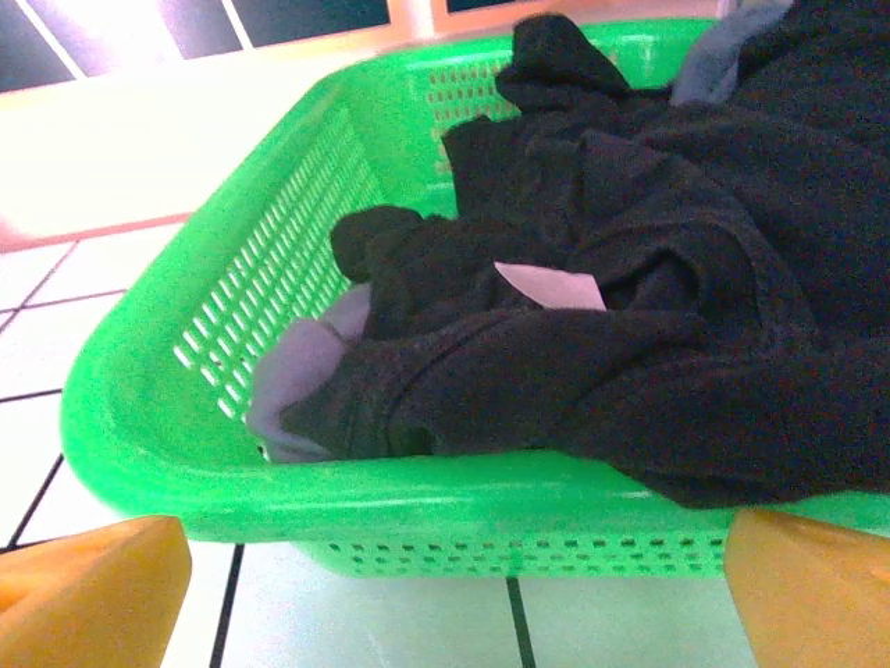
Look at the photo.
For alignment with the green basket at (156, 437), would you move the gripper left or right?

left

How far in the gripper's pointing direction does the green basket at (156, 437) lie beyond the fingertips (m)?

0.044

